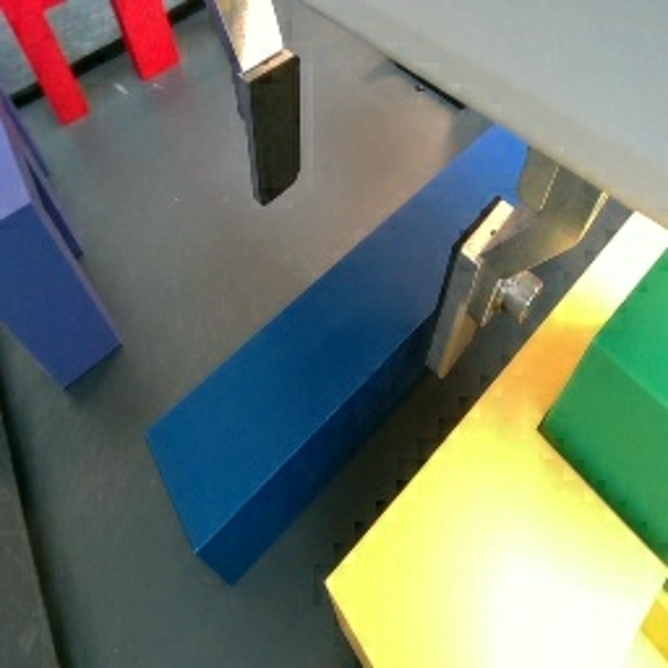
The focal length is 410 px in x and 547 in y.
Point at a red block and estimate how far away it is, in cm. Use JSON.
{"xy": [144, 24], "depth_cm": 28.7}
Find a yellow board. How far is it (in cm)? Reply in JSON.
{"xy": [497, 554], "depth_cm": 9.2}
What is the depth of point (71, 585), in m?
0.15
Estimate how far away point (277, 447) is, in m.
0.13
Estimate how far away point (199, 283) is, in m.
0.21
